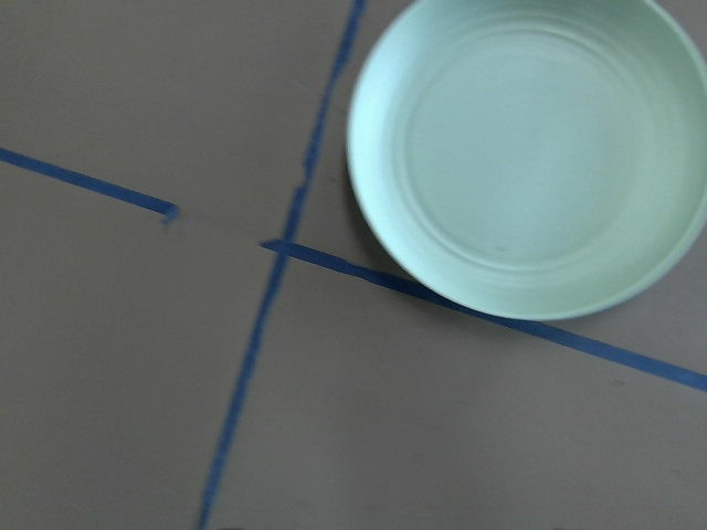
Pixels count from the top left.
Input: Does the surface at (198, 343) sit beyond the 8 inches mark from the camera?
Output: Yes.
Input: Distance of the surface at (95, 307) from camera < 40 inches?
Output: Yes.
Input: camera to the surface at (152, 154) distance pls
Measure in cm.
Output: 39.8 centimetres.
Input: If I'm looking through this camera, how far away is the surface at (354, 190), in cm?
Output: 37.4 centimetres.
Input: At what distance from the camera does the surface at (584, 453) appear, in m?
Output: 0.343 metres.
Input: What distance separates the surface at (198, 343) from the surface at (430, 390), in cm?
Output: 17.7 centimetres.
